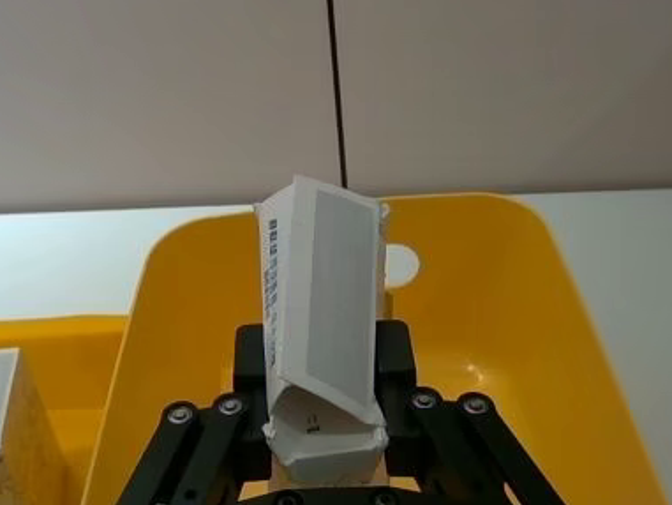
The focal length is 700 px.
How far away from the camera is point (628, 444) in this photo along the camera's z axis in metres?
0.263

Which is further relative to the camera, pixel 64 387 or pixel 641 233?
pixel 641 233

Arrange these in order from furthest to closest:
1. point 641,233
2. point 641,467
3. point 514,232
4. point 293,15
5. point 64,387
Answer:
1. point 641,233
2. point 293,15
3. point 64,387
4. point 514,232
5. point 641,467

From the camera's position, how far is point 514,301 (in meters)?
0.386

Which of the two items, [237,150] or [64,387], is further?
[237,150]

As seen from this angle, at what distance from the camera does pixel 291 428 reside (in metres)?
0.149

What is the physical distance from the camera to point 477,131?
535 millimetres

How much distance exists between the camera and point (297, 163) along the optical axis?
0.555 metres

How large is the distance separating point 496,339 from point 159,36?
0.304m

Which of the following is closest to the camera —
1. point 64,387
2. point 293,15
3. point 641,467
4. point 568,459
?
point 641,467

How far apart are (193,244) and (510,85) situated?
0.271 metres

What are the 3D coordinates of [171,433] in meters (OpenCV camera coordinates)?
(-0.035, 0.039, 0.146)

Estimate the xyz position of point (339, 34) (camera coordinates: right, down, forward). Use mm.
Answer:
(2, -149, 478)

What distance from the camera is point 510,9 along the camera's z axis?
46.6 cm

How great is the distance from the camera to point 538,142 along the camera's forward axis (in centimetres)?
54.2

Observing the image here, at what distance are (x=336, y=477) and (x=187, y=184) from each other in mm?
451

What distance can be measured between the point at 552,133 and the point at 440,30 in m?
0.126

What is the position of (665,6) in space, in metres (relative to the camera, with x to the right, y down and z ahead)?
(0.214, -0.160, 0.463)

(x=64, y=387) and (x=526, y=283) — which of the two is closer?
(x=526, y=283)

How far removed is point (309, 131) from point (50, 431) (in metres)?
0.289

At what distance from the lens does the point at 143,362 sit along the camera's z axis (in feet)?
1.044

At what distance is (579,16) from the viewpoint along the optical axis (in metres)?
0.470

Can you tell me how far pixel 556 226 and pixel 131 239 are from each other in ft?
1.092
